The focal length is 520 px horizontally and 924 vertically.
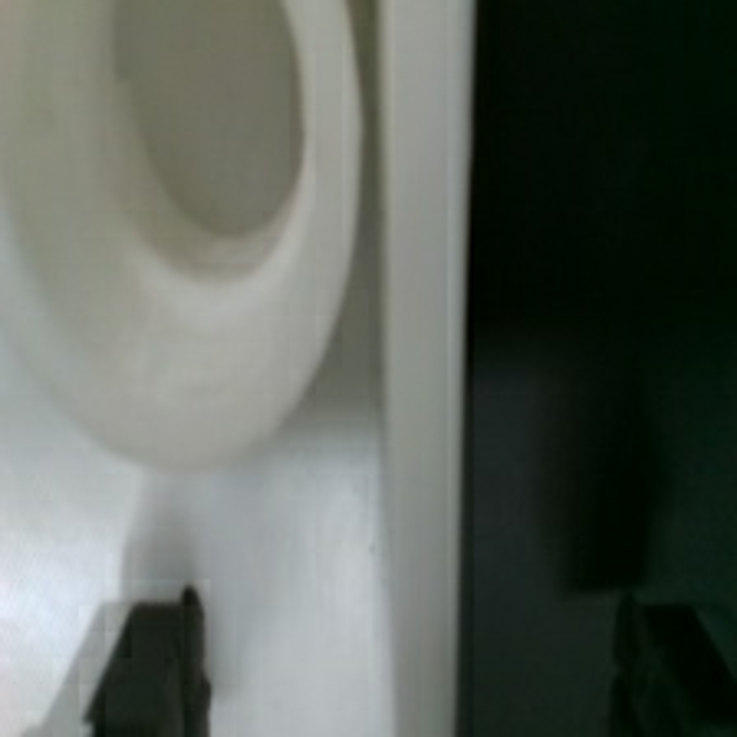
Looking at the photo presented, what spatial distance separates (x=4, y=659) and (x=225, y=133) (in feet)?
0.24

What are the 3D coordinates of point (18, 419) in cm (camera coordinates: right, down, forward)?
(-6.1, 0.5, 8.9)

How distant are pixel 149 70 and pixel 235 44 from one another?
0.01m

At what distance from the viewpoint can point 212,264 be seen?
7.8 centimetres

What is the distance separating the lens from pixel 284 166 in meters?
0.08

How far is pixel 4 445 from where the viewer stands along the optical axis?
9.0cm

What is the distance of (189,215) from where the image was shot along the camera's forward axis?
3.20 inches

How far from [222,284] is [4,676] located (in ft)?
0.22

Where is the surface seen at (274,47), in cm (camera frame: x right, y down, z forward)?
(-1.5, -2.6, 7.7)

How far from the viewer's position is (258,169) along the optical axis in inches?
3.17

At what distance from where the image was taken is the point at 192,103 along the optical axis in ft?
0.26

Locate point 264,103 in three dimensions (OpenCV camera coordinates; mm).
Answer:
(-17, -22, 79)

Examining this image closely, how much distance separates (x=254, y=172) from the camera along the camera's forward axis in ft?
0.27

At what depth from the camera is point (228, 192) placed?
0.266 feet

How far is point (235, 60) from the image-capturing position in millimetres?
78
